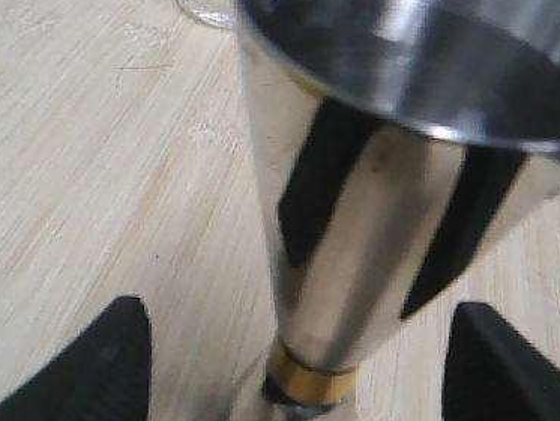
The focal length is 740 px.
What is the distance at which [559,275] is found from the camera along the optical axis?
0.732 ft

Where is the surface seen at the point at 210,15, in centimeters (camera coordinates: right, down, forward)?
(-2.7, -7.7, 28.8)

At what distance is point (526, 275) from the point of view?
0.724 feet

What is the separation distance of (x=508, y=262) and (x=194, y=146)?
10.3 cm

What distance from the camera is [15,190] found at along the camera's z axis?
20.7 centimetres

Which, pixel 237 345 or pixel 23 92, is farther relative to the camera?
pixel 23 92

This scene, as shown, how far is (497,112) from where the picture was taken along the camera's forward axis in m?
0.09

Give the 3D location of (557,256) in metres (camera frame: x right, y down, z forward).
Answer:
(0.086, 0.014, 0.229)

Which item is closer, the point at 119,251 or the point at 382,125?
the point at 382,125

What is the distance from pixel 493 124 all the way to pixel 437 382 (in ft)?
0.38

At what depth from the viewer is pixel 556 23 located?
90 millimetres

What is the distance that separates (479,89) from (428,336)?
0.12 m

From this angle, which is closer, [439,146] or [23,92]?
[439,146]

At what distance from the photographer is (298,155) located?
7.6cm

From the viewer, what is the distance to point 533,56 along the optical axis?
0.296ft

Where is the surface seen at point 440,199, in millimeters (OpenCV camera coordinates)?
(16, -1, 72)

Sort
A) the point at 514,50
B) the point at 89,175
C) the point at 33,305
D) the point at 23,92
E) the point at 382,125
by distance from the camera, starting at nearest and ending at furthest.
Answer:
the point at 382,125 < the point at 514,50 < the point at 33,305 < the point at 89,175 < the point at 23,92

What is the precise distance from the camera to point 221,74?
267 millimetres

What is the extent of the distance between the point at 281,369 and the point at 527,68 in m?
0.06

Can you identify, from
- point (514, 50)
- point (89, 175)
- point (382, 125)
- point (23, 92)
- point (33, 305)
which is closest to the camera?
point (382, 125)

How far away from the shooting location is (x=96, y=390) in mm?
90

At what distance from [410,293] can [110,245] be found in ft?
0.41

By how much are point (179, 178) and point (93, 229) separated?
1.27 inches
